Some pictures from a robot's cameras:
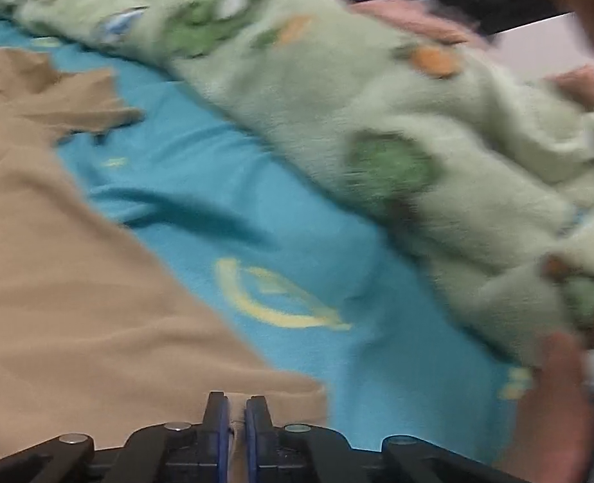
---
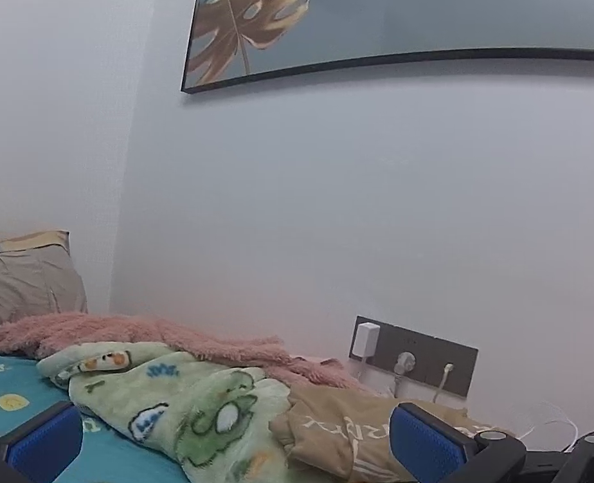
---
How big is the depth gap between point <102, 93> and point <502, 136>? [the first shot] 124 millimeters
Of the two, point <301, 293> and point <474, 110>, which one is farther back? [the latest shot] point <301, 293>
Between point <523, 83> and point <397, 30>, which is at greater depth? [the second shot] point <397, 30>
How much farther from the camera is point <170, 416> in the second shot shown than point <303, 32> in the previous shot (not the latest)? 330 millimeters
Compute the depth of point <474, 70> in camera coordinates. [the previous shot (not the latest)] 354 millimeters
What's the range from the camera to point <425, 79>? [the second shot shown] 886 millimeters
